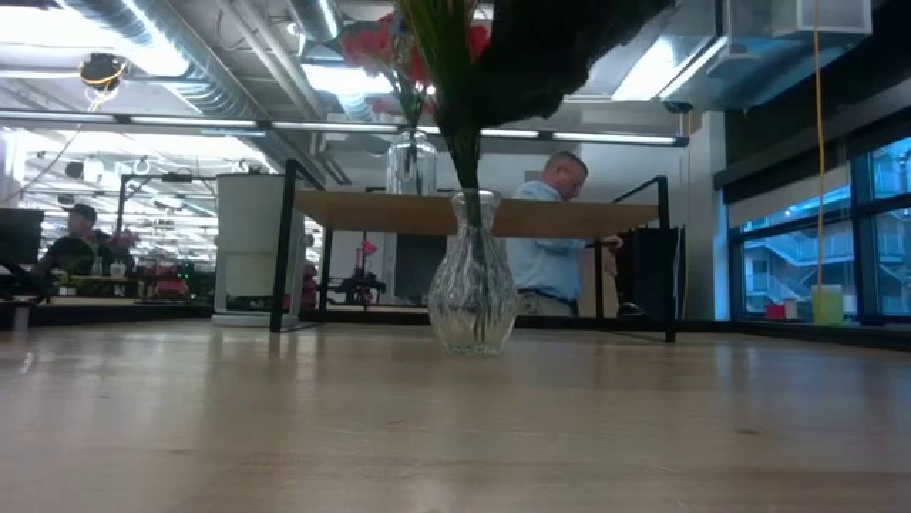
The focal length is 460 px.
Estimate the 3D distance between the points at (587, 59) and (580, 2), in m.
0.07
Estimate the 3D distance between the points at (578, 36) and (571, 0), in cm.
1.6
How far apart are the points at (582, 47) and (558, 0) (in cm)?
3.1
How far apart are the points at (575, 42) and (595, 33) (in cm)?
1.2
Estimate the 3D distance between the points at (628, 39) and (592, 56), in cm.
4.8
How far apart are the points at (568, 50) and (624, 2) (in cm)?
7.3
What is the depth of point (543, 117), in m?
0.37
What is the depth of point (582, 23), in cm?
21.4
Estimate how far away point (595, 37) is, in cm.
23.5
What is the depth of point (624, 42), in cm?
31.8
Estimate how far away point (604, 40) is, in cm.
28.8
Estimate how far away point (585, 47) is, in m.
0.24
